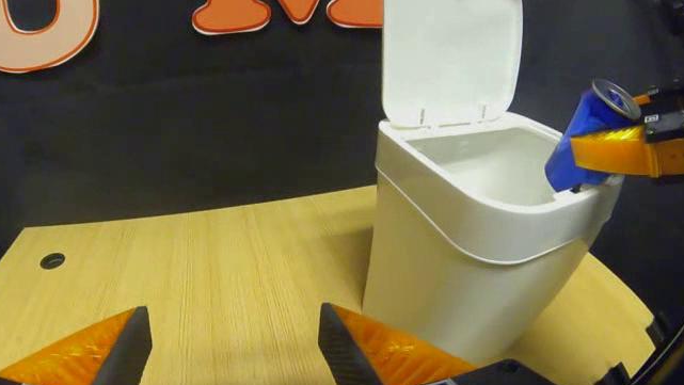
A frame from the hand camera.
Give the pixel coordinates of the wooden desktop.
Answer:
(208, 278)
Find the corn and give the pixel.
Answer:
This photo doesn't show any corn.
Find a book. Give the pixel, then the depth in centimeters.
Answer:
I don't see a book.
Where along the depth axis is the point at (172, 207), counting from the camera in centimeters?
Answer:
63.6 cm from the camera.
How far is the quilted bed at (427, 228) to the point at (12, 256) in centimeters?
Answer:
I'd need a view that shows the quilted bed, and this one doesn't.
